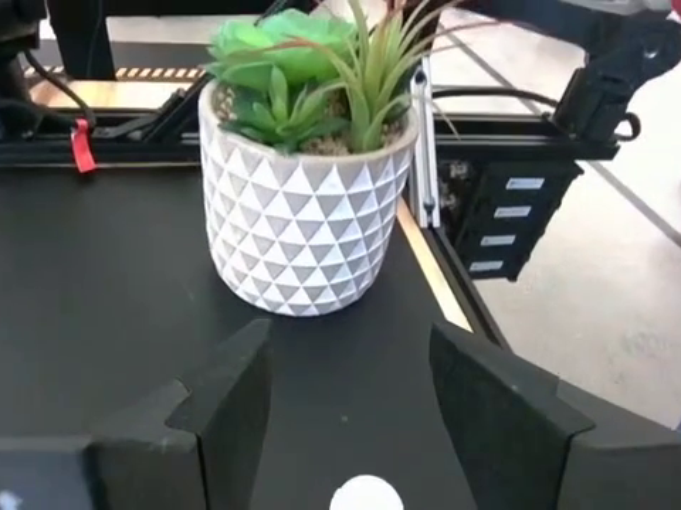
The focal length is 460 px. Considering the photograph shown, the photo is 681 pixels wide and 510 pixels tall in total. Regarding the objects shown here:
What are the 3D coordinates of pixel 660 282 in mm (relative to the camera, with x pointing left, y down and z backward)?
(-1095, 95, -1633)

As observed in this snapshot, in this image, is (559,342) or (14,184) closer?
(14,184)

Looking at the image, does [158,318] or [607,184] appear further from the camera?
[607,184]

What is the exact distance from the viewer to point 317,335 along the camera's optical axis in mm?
308

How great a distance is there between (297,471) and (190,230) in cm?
20.9

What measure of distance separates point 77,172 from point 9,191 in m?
0.057

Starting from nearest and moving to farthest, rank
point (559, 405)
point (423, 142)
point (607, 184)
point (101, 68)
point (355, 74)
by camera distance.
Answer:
point (559, 405), point (355, 74), point (423, 142), point (101, 68), point (607, 184)

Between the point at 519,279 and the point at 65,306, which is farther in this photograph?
the point at 519,279

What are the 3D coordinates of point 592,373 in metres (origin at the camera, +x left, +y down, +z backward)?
(-0.688, 0.325, -1.293)

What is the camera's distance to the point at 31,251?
0.324 m

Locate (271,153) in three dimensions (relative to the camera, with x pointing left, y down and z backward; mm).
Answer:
(35, -51, -232)

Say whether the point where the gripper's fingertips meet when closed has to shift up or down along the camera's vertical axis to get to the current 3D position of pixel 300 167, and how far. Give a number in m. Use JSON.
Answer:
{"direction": "up", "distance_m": 0.064}

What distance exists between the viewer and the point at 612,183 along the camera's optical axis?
6.883 ft

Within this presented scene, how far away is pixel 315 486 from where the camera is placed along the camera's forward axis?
23.5 centimetres

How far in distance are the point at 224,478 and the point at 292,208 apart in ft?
0.626

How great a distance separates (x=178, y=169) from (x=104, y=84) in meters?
0.190

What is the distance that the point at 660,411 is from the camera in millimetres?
1232

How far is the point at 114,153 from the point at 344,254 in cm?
26.2

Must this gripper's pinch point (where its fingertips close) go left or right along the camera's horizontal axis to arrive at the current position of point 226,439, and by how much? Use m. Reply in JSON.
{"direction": "left", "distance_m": 0.020}

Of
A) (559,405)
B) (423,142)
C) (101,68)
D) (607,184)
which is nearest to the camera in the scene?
(559,405)

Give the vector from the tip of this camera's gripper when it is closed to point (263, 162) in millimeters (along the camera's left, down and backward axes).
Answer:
(43, -68, -125)

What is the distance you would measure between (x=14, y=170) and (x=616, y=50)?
0.576 metres

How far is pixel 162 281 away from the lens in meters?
0.323

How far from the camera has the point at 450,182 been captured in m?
0.529

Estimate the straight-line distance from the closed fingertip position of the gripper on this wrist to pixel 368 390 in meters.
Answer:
0.184

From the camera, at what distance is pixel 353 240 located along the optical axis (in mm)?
274

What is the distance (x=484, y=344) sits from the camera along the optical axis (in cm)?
9.2
